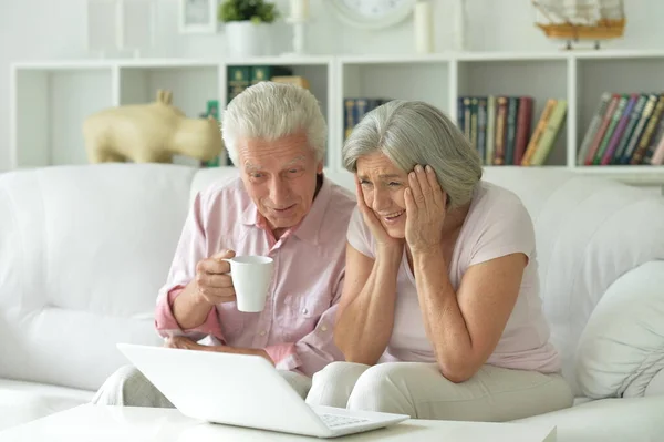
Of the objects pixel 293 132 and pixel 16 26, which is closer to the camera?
pixel 293 132

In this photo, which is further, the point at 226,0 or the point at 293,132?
the point at 226,0

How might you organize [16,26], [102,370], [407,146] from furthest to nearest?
[16,26], [102,370], [407,146]

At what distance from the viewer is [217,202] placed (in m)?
2.23

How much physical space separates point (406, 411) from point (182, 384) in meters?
0.42

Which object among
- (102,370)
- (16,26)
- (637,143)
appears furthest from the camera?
(16,26)

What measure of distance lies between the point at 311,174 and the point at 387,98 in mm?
1735

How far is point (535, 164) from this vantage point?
3.46 meters

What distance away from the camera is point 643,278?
208 cm

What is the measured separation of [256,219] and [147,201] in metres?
0.56

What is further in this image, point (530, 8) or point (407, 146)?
point (530, 8)

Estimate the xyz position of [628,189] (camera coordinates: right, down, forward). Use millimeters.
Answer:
(674, -71, 2338)

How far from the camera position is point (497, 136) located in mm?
3494

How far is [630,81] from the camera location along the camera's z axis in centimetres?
358

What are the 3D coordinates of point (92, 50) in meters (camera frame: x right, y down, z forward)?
(-0.90, -0.64, 3.86)

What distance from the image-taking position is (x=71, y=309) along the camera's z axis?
2680 mm

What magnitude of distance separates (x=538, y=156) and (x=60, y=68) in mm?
1811

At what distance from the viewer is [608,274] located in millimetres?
2217

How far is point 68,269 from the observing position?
2.67m

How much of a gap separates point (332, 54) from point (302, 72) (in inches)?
5.8

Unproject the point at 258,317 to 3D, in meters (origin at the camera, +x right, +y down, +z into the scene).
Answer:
(-0.16, 0.21, 2.19)

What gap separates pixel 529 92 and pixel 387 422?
2.38 meters

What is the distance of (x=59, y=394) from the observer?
2480 millimetres
